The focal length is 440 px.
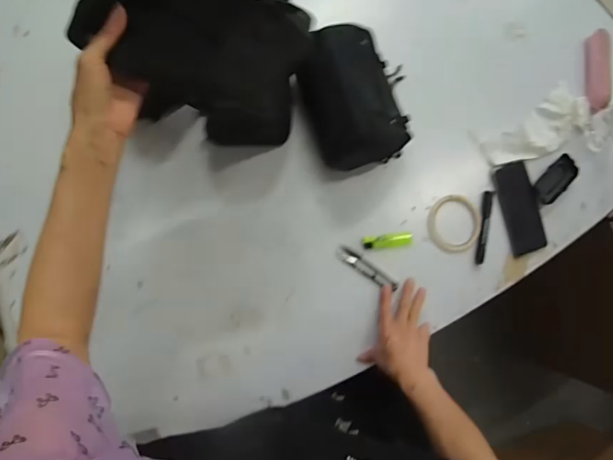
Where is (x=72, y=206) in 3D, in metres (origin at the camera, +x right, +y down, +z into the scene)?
(-0.201, -0.019, 0.337)

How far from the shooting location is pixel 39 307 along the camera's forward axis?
34.0cm

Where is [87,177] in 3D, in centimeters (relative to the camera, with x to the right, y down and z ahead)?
(-18.8, -4.5, 33.9)

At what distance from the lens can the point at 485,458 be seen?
1.376 ft

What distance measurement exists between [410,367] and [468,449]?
174mm

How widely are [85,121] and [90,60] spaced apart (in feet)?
0.176

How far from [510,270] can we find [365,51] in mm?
444

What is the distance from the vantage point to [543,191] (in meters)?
0.704

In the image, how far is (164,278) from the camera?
2.320ft

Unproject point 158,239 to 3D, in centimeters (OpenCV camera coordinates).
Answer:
(-24.9, 1.8, 71.0)

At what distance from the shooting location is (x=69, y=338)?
351 millimetres

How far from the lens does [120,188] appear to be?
0.705 meters

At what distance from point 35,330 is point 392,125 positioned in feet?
1.816

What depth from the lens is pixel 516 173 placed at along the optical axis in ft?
2.347

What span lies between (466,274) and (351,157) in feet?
0.924

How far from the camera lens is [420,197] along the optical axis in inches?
28.40

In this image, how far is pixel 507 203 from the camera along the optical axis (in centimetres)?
71.2

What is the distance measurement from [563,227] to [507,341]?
661mm
